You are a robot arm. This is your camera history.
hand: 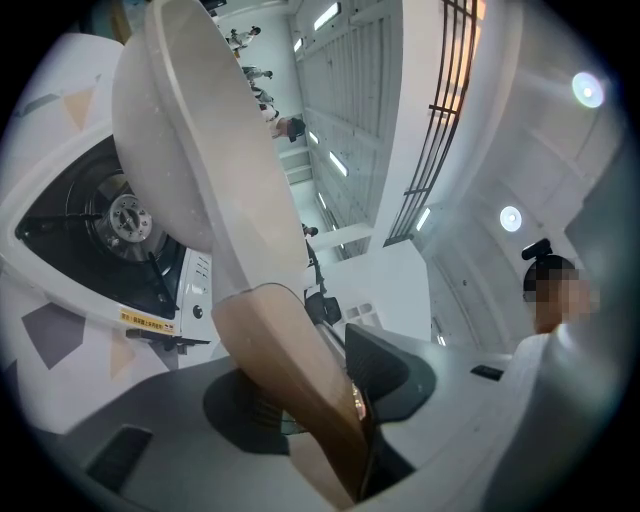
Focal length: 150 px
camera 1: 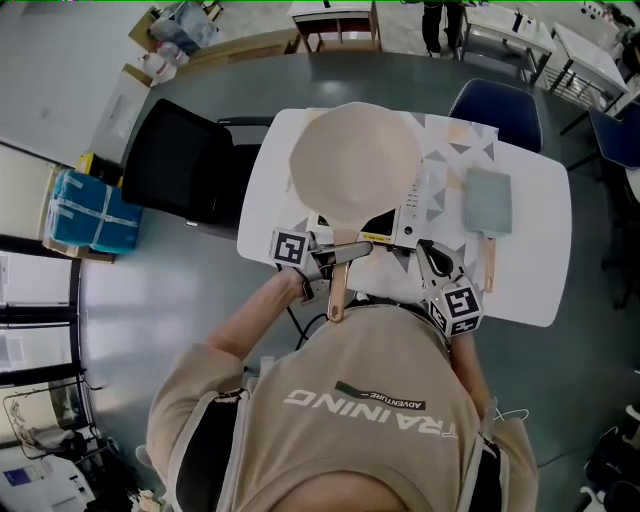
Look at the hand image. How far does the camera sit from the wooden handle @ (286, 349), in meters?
0.06m
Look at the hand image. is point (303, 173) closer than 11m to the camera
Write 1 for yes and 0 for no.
1
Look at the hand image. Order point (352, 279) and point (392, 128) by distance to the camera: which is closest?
point (392, 128)
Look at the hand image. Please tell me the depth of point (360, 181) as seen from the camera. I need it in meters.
3.34m
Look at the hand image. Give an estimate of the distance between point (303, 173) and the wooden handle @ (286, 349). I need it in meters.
5.78m
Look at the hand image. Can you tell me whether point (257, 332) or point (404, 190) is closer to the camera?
point (257, 332)
